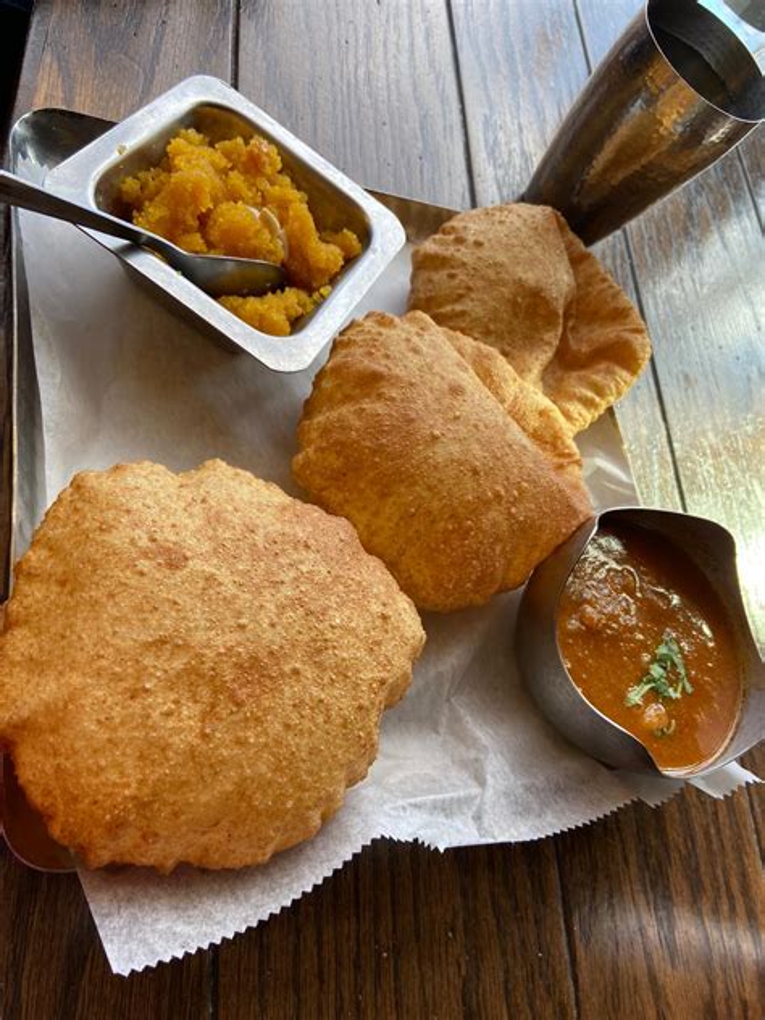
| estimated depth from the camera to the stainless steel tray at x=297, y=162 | 56.0 centimetres. |
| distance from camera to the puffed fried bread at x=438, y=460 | 51.3 centimetres. |
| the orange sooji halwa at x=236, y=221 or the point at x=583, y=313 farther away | The point at x=583, y=313. |
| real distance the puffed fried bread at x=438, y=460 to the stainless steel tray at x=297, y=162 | 14.3 centimetres. |
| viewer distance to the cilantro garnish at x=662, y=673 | 52.4 centimetres. |
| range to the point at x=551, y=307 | 58.8 centimetres. |
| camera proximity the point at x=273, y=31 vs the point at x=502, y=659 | The point at x=502, y=659. |
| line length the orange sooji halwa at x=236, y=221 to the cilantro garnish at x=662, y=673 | 23.7 centimetres. |
